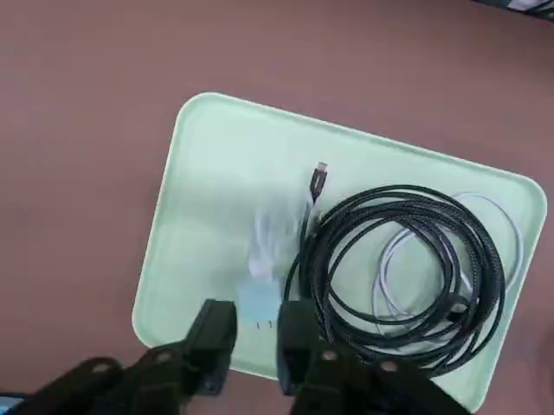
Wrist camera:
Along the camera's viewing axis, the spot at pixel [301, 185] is 13.2 inches out.
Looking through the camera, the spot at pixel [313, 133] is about 13.0 inches away.
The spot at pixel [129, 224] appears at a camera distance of 13.3 inches.
